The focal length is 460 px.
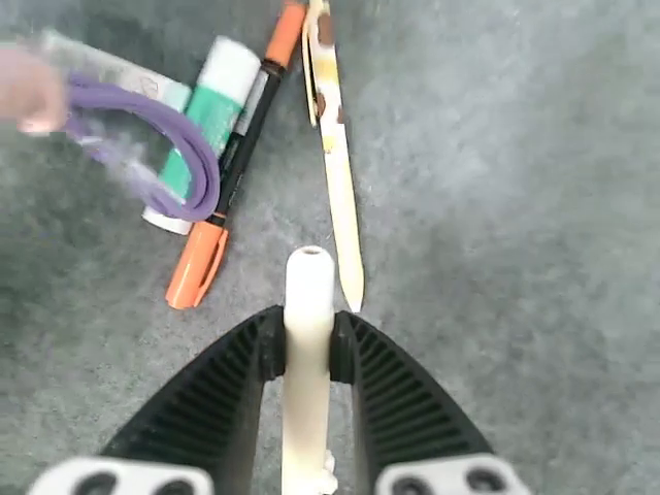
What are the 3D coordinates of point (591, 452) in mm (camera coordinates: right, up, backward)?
(126, -103, -234)

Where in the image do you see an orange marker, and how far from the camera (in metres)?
[222, 211], 0.210 metres

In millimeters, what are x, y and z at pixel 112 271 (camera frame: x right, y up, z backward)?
(-104, -11, -213)

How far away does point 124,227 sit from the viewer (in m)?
0.212

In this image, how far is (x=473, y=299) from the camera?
22.6cm

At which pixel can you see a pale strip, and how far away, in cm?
(335, 175), 21.5 cm

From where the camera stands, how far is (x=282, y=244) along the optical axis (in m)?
0.218

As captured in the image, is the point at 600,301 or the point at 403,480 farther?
the point at 600,301

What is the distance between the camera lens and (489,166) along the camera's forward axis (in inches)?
8.76

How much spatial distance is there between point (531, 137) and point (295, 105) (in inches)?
4.45

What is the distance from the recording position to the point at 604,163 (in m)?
0.226

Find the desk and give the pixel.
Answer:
[516, 206]

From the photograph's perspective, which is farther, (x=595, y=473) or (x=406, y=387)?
(x=595, y=473)

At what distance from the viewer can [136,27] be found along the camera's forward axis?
205 mm

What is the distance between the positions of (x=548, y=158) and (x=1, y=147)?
0.250m

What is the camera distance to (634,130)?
226 mm

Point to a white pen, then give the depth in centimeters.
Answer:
[307,299], 11.9 centimeters

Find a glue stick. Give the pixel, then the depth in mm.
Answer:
(201, 124), 197 mm

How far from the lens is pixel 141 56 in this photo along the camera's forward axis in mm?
206

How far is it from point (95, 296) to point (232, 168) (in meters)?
0.086
